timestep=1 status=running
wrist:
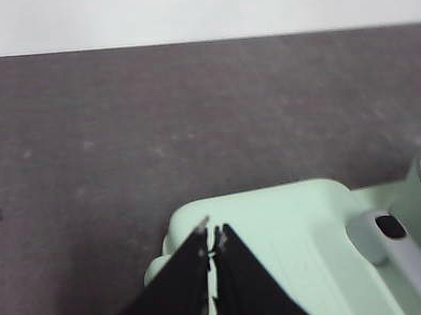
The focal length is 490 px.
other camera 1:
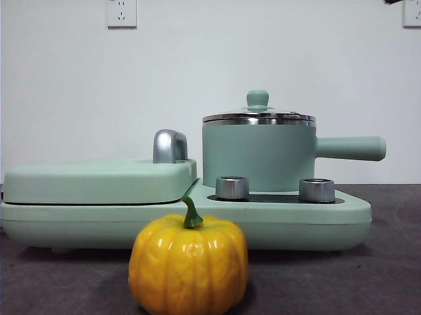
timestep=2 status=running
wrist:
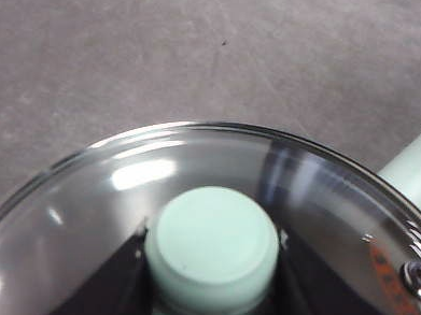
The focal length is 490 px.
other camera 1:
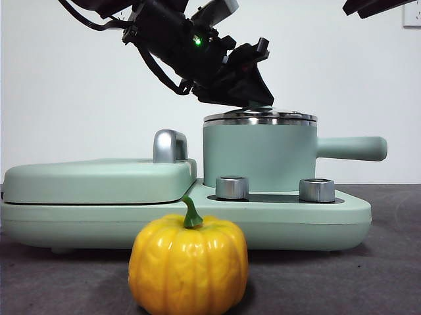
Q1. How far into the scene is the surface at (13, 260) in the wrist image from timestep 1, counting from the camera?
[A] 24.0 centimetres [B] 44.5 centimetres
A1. B

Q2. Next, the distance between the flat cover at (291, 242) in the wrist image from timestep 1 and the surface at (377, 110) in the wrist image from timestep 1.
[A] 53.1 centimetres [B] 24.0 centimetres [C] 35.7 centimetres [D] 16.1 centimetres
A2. C

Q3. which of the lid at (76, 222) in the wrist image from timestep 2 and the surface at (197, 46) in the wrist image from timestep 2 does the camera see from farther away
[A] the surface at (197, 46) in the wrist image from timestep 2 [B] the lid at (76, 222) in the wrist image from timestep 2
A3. A

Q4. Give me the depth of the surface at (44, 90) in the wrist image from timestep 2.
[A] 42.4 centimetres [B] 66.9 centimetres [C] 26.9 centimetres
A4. A

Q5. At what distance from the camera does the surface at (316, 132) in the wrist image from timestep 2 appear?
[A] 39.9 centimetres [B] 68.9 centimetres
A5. A

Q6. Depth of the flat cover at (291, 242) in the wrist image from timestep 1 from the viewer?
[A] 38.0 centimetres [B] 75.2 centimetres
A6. A

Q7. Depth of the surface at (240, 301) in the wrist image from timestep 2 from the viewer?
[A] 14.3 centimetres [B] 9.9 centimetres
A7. B

